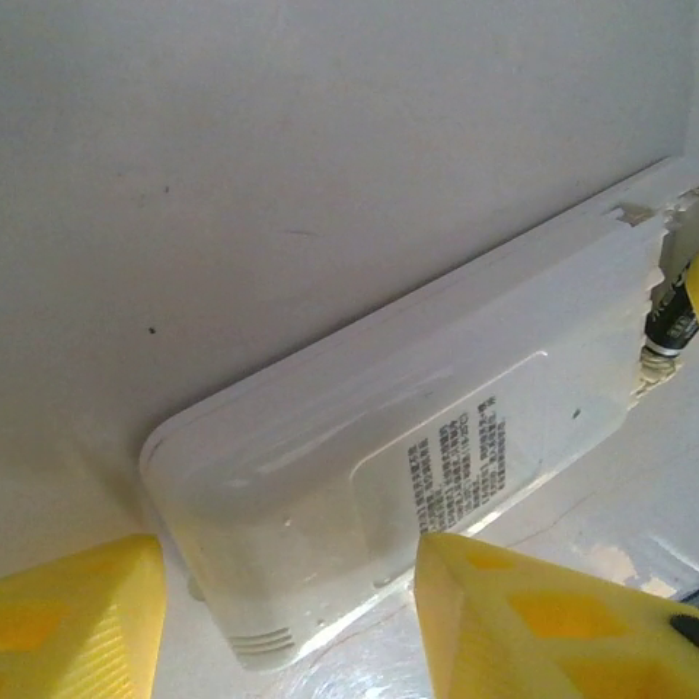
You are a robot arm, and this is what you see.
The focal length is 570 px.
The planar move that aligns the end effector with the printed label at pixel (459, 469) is 2.9 cm right and 1.0 cm up.
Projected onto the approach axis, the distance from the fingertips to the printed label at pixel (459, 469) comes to 1.2 cm.
